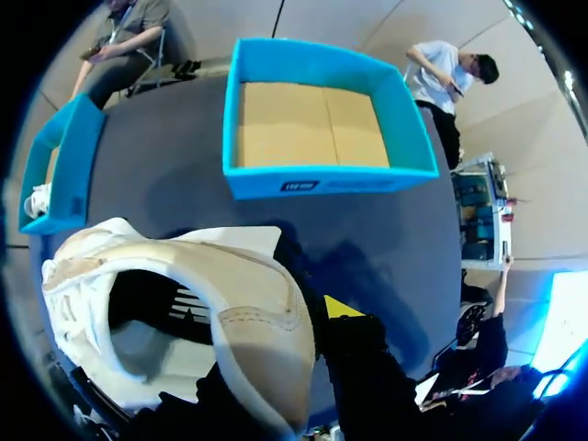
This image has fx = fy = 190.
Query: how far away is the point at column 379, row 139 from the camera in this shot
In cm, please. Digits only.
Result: 43.7
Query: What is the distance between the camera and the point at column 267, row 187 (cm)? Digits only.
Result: 28.3
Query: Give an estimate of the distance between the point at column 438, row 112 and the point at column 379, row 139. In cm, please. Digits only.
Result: 106.4
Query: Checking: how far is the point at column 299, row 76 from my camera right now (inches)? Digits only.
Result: 14.1
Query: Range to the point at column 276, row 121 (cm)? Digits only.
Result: 36.3
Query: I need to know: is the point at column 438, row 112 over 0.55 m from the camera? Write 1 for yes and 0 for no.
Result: 1
